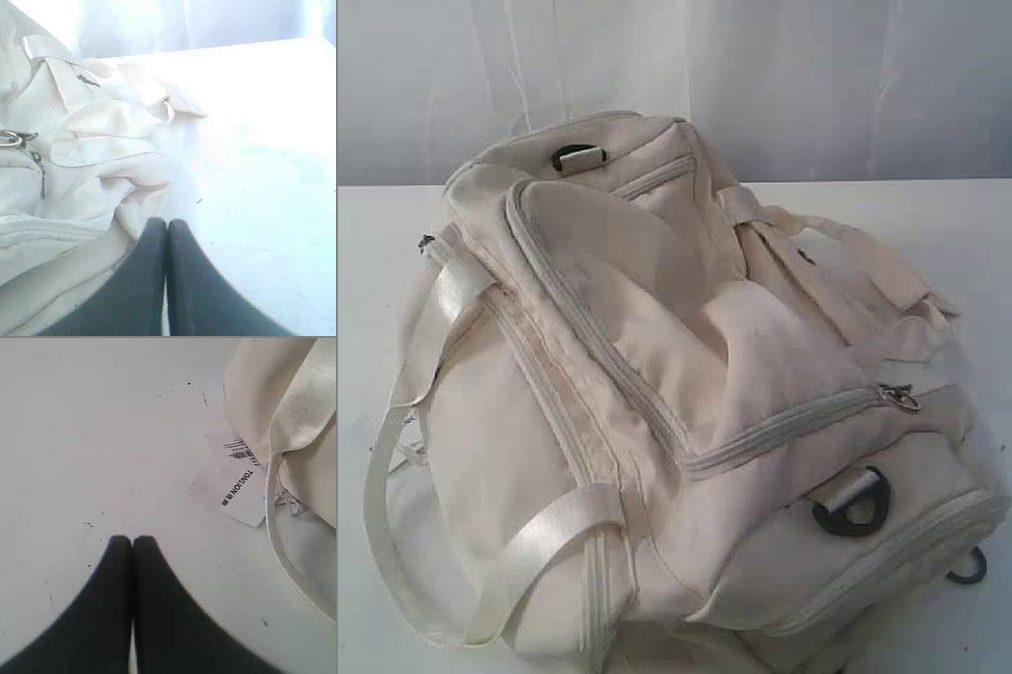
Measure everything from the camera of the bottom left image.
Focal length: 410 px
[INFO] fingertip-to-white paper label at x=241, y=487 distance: 241 mm.
